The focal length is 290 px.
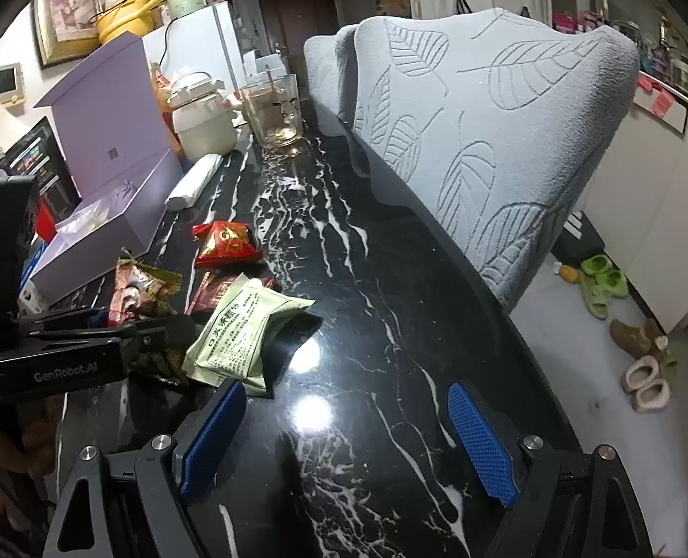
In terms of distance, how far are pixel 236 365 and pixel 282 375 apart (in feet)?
0.088

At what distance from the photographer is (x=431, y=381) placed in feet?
0.454

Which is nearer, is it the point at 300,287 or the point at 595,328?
the point at 300,287

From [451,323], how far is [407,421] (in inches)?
2.55

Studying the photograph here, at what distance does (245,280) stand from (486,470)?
17.9cm

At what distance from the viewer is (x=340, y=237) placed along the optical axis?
22.8 cm

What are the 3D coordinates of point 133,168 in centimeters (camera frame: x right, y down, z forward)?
(-35.8, -19.7, 37.3)

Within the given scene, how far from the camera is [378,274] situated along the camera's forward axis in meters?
0.195

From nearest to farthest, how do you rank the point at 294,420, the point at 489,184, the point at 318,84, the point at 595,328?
the point at 294,420 → the point at 489,184 → the point at 318,84 → the point at 595,328

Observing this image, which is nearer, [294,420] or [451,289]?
[294,420]

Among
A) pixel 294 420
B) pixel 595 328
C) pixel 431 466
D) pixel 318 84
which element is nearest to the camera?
pixel 431 466

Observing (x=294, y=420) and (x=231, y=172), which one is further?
(x=231, y=172)

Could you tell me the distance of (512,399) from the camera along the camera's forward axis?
123 mm

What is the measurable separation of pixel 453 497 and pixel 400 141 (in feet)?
1.273

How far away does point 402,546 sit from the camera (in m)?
0.083

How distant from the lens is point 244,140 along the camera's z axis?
47.8 centimetres

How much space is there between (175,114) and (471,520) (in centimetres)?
56.0

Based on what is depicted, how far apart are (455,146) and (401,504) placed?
29.8cm

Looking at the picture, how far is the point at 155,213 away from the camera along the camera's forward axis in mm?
300

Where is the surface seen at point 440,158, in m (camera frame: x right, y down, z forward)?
(0.104, -0.133, 0.285)

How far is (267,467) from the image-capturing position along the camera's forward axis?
4.61 inches

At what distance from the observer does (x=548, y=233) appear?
6.74 inches

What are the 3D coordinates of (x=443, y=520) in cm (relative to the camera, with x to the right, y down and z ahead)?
(4.4, 10.6, 8.9)
